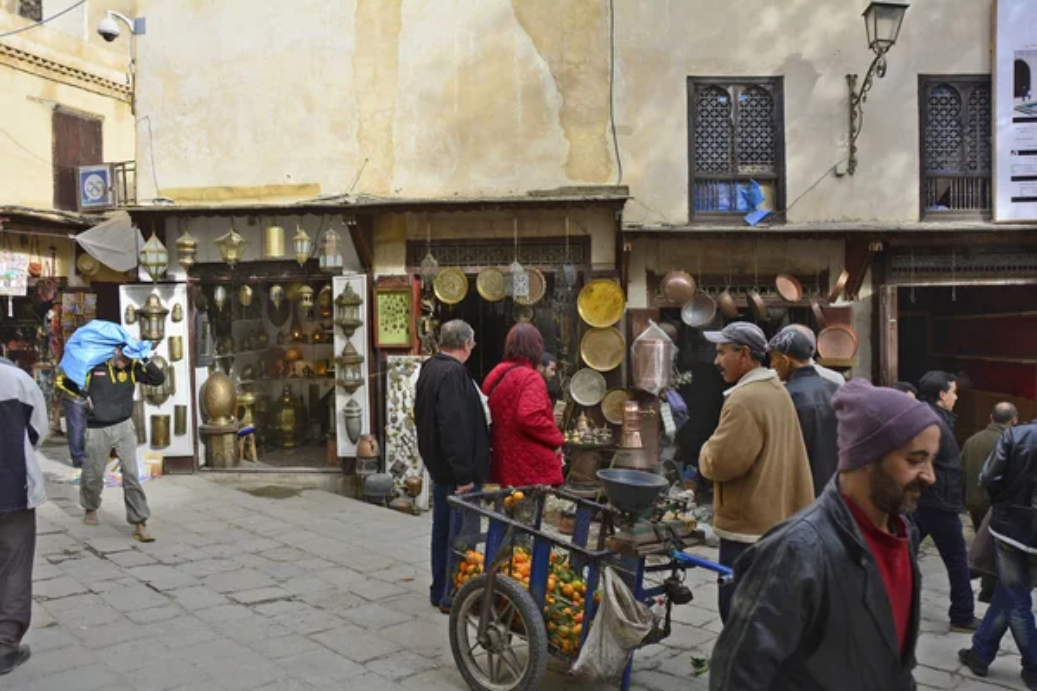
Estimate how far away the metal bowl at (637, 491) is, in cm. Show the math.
Endpoints: (597, 477), (668, 484)
Actual size ≈ 35.3 cm
Size in the image = sqrt((668 - 597)^2 + (484 - 477)^2) = 71 px
Focal length ≈ 790 px
Depth = focal length * actual size / size in the image = 790 * 35.3 / 71 = 392.8 cm
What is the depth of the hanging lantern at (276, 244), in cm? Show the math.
Endpoints: (274, 225), (274, 258)
Actual size ≈ 40.4 cm
Size in the image = 258 - 225 = 33 px
Depth = focal length * actual size / size in the image = 790 * 40.4 / 33 = 967.2 cm
